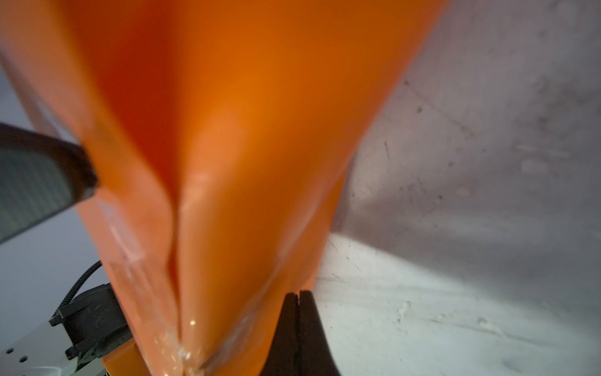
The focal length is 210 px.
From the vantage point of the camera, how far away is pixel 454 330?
9.5cm

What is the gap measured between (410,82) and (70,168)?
0.102m

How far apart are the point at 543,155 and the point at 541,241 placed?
2.7 centimetres

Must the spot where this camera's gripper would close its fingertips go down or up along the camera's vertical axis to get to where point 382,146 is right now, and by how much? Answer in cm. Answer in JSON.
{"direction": "up", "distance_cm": 6.4}

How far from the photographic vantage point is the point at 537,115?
0.189 feet

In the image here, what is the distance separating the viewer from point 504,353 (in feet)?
0.282

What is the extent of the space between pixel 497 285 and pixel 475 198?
34 mm

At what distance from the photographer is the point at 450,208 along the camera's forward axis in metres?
0.079

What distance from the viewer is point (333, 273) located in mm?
130

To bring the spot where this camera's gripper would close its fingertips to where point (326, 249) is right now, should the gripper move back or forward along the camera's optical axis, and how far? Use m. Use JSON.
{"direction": "forward", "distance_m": 0.032}

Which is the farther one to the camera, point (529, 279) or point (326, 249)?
point (326, 249)

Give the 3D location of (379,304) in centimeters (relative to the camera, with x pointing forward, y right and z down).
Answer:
(11.7, 4.6, 6.3)

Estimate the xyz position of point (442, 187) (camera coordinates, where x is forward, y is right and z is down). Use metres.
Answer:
(0.078, 0.053, 0.002)

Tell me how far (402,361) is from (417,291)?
0.176 feet

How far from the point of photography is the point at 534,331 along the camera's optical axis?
0.077 metres

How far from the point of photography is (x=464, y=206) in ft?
0.249

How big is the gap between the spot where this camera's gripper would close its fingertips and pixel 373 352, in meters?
0.082

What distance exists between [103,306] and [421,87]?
0.431m

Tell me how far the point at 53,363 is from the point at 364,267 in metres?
0.390

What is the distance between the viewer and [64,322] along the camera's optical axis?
0.269 metres

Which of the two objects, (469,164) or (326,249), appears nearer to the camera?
(469,164)

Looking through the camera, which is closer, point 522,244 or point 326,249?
point 522,244

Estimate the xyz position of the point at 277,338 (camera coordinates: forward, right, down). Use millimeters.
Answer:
(68, -6, 47)

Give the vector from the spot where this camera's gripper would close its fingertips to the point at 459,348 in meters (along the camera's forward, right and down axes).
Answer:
(0.003, 0.076, 0.022)

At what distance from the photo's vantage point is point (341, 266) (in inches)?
4.89
